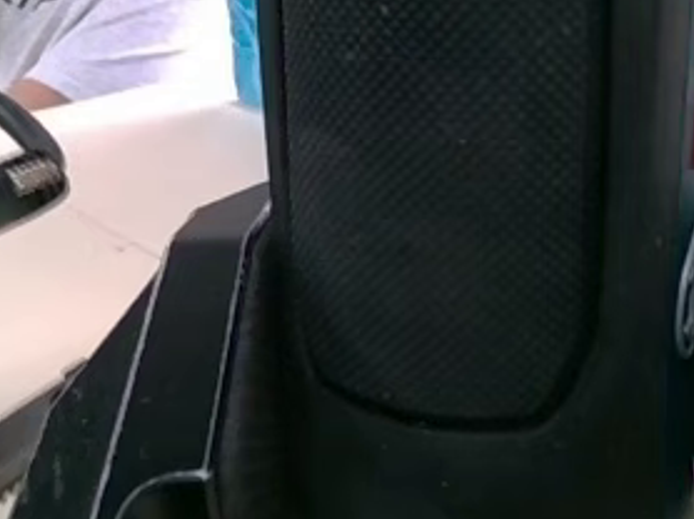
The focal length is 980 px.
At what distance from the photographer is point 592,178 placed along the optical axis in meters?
0.068

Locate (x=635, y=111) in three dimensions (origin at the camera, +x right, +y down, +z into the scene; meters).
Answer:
(0.020, -0.010, 0.066)

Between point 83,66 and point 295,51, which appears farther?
point 83,66

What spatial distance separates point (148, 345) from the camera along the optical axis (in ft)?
0.233

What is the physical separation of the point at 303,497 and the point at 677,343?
0.034 metres

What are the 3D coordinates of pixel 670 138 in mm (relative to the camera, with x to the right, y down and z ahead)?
(23, -9, 68)

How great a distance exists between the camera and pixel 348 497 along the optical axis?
8.3cm

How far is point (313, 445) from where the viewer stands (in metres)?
0.083

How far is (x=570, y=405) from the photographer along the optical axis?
0.074 m

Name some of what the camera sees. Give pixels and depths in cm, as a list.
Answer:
- screwdriver [498,78]: 6.6 cm

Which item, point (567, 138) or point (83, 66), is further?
point (83, 66)

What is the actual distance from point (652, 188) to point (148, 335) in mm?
38

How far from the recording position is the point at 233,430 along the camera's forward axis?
0.216 ft

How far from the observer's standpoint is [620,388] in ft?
0.244

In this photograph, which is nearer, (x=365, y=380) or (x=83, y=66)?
(x=365, y=380)

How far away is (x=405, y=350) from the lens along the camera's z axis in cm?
7.5

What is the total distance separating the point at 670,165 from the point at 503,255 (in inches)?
0.53

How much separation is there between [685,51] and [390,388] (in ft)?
0.109
